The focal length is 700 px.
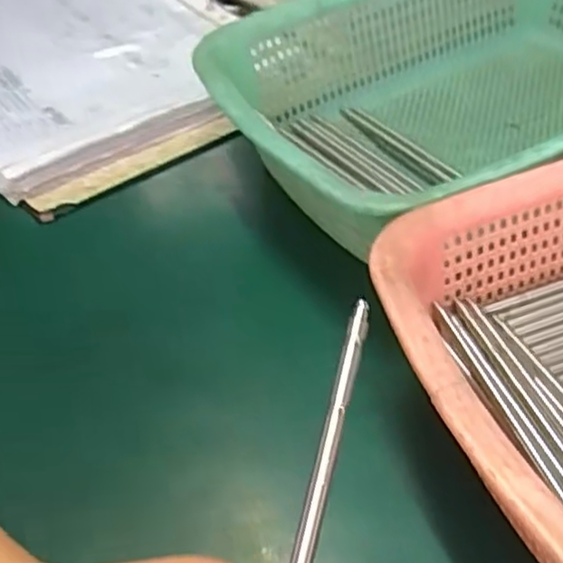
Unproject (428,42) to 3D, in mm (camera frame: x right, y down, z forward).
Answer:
(108, -168, 531)

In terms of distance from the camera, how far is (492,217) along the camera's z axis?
0.32 meters

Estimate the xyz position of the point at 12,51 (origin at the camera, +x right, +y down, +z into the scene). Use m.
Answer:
(-0.198, -0.166, 0.591)

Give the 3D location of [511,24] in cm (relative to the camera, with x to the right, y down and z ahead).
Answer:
(17.3, -18.6, 54.3)

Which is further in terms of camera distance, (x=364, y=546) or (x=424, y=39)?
(x=424, y=39)

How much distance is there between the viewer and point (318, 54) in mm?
503

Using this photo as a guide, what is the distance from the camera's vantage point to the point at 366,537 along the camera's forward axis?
11.12 inches

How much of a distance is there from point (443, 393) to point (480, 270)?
115mm

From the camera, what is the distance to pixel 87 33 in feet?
1.95

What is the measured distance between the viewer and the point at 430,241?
308mm

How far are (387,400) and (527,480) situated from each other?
0.13m

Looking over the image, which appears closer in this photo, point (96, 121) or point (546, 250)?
point (546, 250)

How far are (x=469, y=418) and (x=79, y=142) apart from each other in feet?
1.14

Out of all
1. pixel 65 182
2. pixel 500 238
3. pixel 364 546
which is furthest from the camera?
pixel 65 182

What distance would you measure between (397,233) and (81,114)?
29.3cm

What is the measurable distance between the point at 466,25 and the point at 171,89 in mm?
216

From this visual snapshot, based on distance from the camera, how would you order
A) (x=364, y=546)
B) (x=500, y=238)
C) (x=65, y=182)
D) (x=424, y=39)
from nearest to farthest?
1. (x=364, y=546)
2. (x=500, y=238)
3. (x=65, y=182)
4. (x=424, y=39)

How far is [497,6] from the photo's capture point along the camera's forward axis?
0.53 metres

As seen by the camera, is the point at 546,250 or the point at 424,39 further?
the point at 424,39

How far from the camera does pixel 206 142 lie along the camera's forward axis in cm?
50.9

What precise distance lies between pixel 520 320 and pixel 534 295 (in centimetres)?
1.9

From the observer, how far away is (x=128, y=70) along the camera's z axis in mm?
559

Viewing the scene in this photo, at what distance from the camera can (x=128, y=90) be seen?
0.54m
